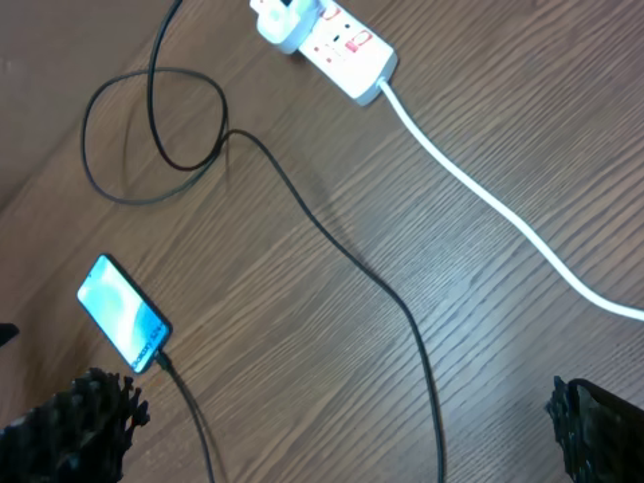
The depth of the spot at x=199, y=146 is 56.1 cm.
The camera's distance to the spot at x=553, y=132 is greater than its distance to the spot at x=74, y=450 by 30.5 cm.
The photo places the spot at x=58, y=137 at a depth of 67.6 cm.
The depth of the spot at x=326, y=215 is 47.1 cm.
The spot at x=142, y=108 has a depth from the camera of 61.4 cm.
